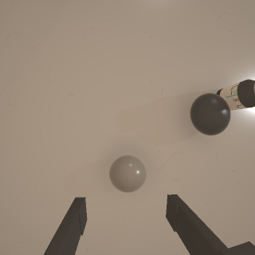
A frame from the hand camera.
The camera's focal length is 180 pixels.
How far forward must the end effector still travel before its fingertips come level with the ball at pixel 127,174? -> about 0.100m
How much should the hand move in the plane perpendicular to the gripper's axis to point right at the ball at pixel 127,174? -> 0.008m to the right, then 0.003m up
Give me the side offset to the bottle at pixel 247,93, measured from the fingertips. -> 0.173m to the right
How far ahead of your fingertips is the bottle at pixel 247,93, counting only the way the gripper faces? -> about 0.064m
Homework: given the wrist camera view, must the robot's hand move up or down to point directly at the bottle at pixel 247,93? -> up
